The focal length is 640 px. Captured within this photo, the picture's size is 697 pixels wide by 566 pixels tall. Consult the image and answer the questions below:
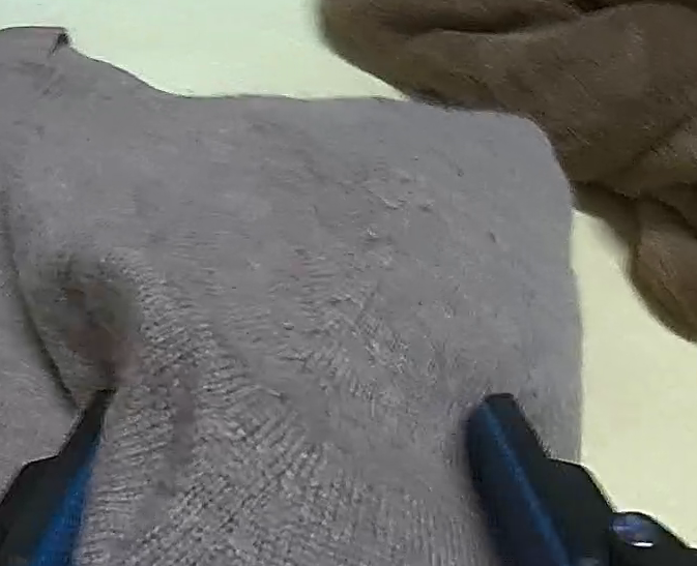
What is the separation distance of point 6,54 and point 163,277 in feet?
0.456

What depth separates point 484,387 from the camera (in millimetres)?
119

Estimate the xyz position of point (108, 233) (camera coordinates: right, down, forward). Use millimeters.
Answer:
(-49, -10, 124)

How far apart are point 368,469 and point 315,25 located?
0.226 meters

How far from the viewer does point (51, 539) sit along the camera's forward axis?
0.076 meters

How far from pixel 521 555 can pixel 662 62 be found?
180mm

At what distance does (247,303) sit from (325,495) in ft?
0.124

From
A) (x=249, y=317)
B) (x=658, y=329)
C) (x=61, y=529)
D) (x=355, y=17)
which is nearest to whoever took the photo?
(x=61, y=529)

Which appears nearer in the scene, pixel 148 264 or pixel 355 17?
pixel 148 264

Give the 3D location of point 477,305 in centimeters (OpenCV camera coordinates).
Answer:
(2.6, 0.5, 12.8)

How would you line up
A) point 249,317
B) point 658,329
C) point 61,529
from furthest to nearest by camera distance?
point 658,329, point 249,317, point 61,529

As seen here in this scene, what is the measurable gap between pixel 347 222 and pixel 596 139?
12.0 centimetres

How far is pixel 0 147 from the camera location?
0.532ft

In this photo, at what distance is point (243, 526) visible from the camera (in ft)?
0.286

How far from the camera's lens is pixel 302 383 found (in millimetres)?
105

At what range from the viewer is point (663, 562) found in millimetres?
71

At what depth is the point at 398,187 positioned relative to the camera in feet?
0.460

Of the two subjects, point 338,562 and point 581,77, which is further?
point 581,77

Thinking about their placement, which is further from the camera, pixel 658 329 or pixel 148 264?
pixel 658 329

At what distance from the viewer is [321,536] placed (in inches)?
3.53

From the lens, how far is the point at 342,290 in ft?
0.396

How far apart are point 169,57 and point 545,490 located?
0.210m

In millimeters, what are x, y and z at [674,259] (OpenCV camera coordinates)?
(108, -6, 192)
